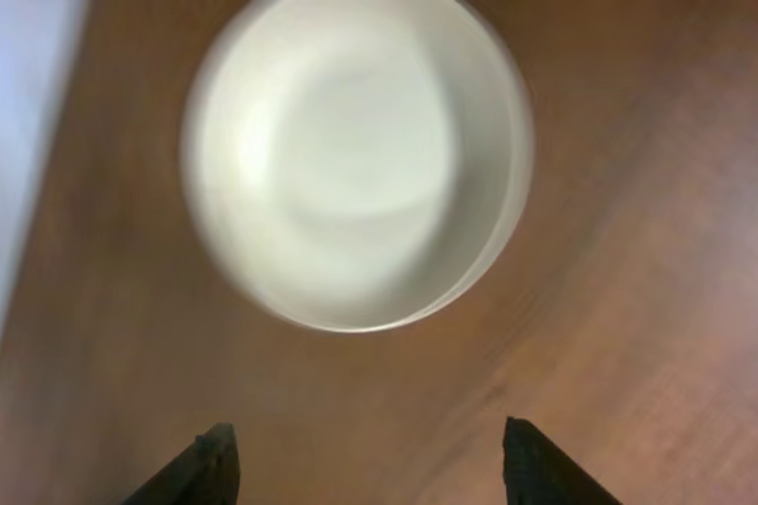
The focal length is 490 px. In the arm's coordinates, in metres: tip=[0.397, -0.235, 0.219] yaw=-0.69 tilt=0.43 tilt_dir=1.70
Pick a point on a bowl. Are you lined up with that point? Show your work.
Bowl: at (357, 136)
Spot straight below the gripper: (474, 279)
Error right in the image ~ -0.075 m
Error up in the image ~ 0.087 m
Image right, in the arm's axes = (cos(yaw), sin(yaw)) = (cos(-0.69), sin(-0.69)) = (0.771, -0.637)
Image up, in the arm's axes = (-sin(yaw), cos(yaw)) = (0.637, 0.771)
Move = error right * image right + error up * image up = -0.075 * (0.771, -0.637) + 0.087 * (0.637, 0.771) = (-0.002, 0.115) m
New position = tip + move = (0.397, -0.235) + (-0.002, 0.115) = (0.395, -0.120) m
Distance to move = sqrt((-0.002)**2 + 0.115**2) = 0.115 m
Lined up (within 0.02 m)? 0.115 >= 0.02, so no
